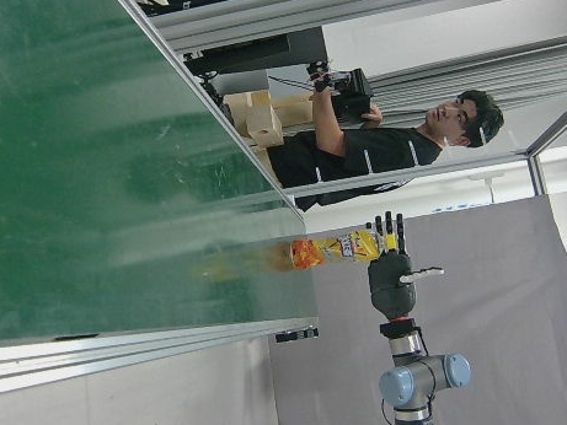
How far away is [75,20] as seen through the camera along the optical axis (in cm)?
34.2

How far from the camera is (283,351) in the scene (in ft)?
5.921

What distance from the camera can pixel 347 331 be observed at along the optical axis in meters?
1.784

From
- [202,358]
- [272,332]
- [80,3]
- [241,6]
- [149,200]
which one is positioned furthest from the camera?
[202,358]

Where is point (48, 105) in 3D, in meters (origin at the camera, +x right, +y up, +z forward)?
(-0.124, 0.057, 0.295)

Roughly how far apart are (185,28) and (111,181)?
42.3 cm

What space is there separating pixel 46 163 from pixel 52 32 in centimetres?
8.1

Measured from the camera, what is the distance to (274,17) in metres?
0.713

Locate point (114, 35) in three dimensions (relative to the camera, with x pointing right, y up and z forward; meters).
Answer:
(-0.122, 0.129, 0.404)

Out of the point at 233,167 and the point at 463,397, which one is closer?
the point at 233,167

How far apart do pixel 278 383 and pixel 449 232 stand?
71.1 centimetres

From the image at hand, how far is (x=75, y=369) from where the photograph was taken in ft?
0.961

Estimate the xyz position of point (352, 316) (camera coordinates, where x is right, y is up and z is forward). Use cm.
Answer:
(21.4, -32.2, 178.9)

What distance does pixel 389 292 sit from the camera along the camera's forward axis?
1443 millimetres

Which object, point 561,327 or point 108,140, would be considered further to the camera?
point 561,327

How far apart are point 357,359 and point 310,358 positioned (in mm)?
143

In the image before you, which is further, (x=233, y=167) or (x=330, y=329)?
(x=330, y=329)

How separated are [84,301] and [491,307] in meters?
1.621

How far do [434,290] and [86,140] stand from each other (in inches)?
61.88

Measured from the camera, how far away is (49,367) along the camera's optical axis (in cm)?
27.2

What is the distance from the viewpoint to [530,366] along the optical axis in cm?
168.8

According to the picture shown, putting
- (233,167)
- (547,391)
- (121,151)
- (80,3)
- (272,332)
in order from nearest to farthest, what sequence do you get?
(80,3) → (121,151) → (233,167) → (272,332) → (547,391)

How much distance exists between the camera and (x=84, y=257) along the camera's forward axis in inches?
12.19
